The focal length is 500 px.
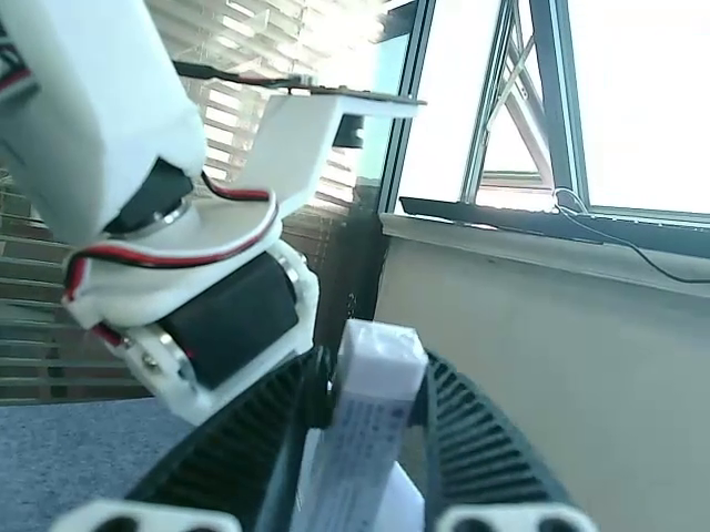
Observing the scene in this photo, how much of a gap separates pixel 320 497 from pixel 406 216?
23.67 inches

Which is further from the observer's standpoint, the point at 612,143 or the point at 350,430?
the point at 612,143

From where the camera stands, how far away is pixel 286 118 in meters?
0.158

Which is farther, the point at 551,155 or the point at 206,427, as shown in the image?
the point at 551,155

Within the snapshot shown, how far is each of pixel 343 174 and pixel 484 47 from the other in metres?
0.381

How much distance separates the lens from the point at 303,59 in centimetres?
70.6

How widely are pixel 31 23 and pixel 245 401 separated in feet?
0.261

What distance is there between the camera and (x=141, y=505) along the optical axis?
0.074 meters

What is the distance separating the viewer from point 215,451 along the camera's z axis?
89 mm

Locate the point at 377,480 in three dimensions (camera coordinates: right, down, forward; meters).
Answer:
(0.002, 0.051, 0.120)

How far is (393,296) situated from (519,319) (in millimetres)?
234

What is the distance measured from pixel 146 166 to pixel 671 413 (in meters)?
0.474

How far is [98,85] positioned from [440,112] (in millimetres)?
821

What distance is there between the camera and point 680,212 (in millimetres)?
857

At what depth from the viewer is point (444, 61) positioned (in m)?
0.852

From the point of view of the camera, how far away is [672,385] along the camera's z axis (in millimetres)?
436

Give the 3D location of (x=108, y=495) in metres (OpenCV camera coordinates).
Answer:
(-0.207, 0.183, 0.398)

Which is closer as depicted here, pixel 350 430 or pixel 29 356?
pixel 350 430

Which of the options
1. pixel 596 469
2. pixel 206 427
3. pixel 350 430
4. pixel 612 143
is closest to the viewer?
pixel 206 427

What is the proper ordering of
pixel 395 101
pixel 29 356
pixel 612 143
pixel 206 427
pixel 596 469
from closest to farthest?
pixel 206 427, pixel 395 101, pixel 596 469, pixel 29 356, pixel 612 143

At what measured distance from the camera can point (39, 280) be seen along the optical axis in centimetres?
57.9

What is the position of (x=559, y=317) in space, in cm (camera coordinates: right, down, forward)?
(20.2, 5.4, 52.9)

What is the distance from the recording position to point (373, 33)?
2.519 ft
